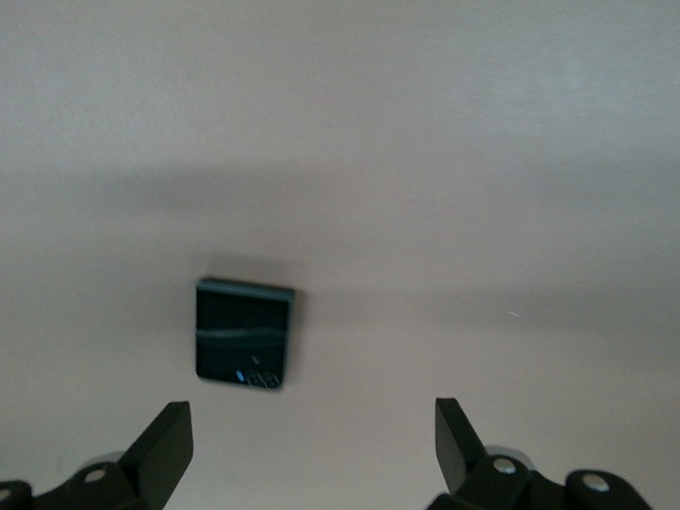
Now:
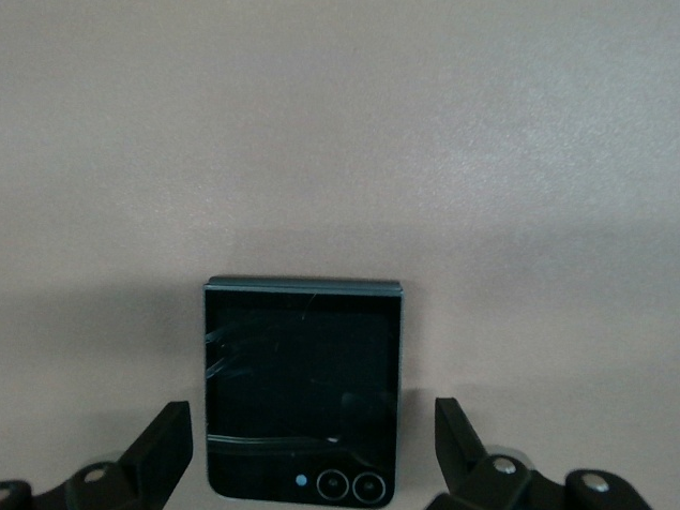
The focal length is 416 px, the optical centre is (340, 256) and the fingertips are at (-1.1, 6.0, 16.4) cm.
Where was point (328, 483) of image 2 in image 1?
[250, 375]
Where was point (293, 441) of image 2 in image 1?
[236, 356]
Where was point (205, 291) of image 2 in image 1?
[198, 290]
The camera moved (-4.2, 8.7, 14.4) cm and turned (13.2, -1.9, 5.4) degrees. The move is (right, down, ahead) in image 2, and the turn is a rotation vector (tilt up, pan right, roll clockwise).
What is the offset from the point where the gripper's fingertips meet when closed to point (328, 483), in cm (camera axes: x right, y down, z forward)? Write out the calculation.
Match in image 1: (250, 375)
Lens distortion: small
With the camera's turn undone = (250, 375) rotated by (-13.2, 1.9, -5.4) degrees = (273, 495)
Disparity in x = 273 - 328 = -55 px
Pixels from centre = 273 - 340 = -67 px
Depth = (focal length * move right - pixels from centre * move ahead) / disparity = (416 * (-4.2) - (-67) * 14.4) / (-55) = (-1747.2 - (-964.8)) / (-55) = -782.4 / (-55) = 14.2 cm
Right of the camera = (x - centre x) * depth / focal length = (328 - 340) * 14.2 / 416 = -0.4 cm
Down from the camera = (y - centre y) * depth / focal length = (483 - 256) * 14.2 / 416 = 7.7 cm
From the fingertips = (right, down, depth) - fingertips = (-0.4, 7.7, 14.2) - (-1.1, 6.0, 16.4) = (0.7, 1.7, -2.2) cm
Between the fingers? maybe
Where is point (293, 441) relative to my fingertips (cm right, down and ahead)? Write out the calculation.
Match in image 1: (236, 356)
Lens distortion: small
With the camera's turn undone = (236, 356) rotated by (-13.2, 1.9, -5.4) degrees = (257, 474)
Disparity in x = 257 - 293 = -36 px
Pixels from centre = 257 - 340 = -83 px
Depth = (focal length * move right - pixels from centre * move ahead) / disparity = (416 * (-4.2) - (-83) * 14.4) / (-36) = (-1747.2 - (-1195.2)) / (-36) = -552 / (-36) = 15.3 cm
Right of the camera = (x - centre x) * depth / focal length = (293 - 340) * 15.3 / 416 = -1.7 cm
Down from the camera = (y - centre y) * depth / focal length = (441 - 256) * 15.3 / 416 = 6.8 cm
From the fingertips = (right, down, depth) - fingertips = (-1.7, 6.8, 15.3) - (-1.1, 6.0, 16.4) = (-0.6, 0.8, -1.1) cm
Between the fingers? yes
